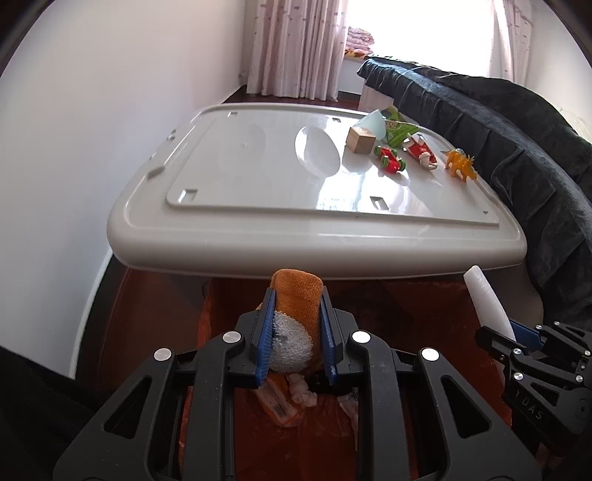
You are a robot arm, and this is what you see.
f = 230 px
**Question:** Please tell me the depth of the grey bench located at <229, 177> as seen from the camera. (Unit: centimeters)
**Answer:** 26.7

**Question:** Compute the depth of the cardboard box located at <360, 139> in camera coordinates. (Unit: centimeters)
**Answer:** 33.1

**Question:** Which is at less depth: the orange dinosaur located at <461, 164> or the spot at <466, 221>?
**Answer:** spot at <466, 221>

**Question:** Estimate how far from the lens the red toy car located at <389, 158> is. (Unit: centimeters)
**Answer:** 34.1

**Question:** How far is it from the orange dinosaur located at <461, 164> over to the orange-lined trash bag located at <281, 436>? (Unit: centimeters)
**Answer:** 60.4

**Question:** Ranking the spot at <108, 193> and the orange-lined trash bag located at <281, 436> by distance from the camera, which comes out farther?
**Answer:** spot at <108, 193>

